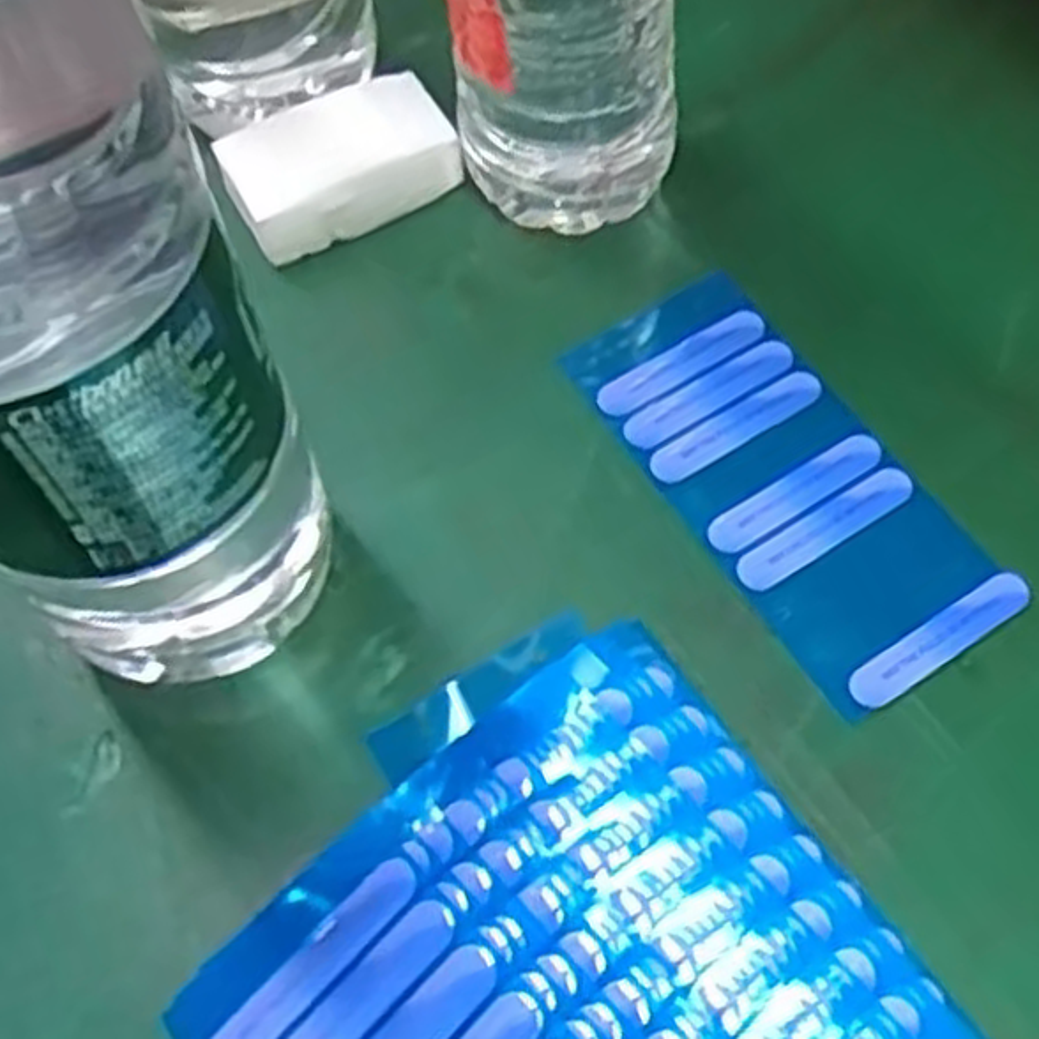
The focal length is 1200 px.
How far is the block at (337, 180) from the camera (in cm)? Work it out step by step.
Endpoints: (238, 210), (452, 125)
Real span ~ 6.5 cm
Apparent span = sqrt((452 - 238)**2 + (210 - 125)**2) = 230 px
Depth = focal length * real span / apparent span = 1200 * 6.5 / 230 = 33.9 cm
